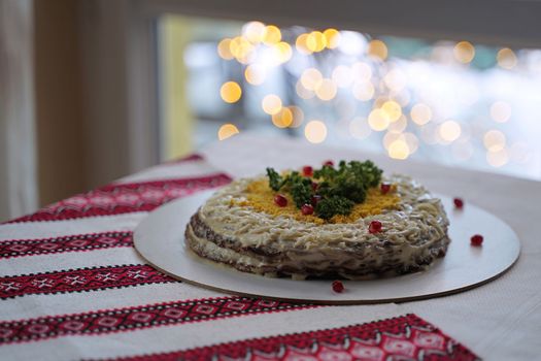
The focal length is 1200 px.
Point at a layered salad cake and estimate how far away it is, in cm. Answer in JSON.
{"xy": [322, 223], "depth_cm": 91.2}
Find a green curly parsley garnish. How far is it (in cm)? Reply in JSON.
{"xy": [329, 186], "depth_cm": 96.1}
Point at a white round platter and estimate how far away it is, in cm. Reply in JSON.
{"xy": [381, 290], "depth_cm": 87.6}
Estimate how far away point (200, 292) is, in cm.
88.0
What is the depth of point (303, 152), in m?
1.275
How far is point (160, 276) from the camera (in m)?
0.904
